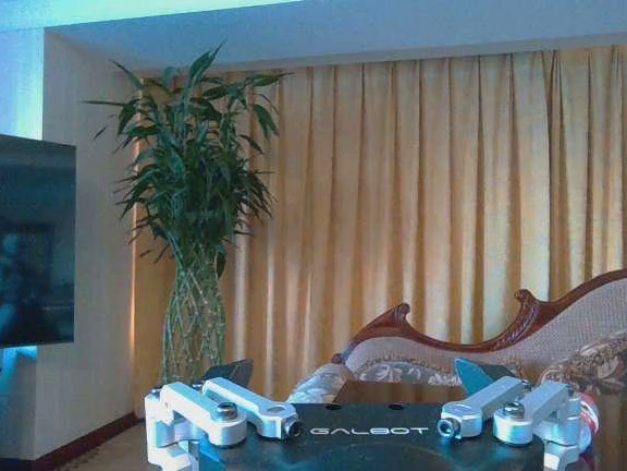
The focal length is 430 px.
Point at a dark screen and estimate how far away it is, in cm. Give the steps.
Pixel: (27, 240)
Endpoints: (29, 139), (29, 345)
Size in the image = 345 − 139 = 206 px
Actual size ≈ 94.5 cm
Depth = focal length × actual size / size in the image = 430 × 94.5 / 206 = 197.3 cm
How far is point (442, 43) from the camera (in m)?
2.337
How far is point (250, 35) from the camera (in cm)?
224.8
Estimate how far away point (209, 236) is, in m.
2.115
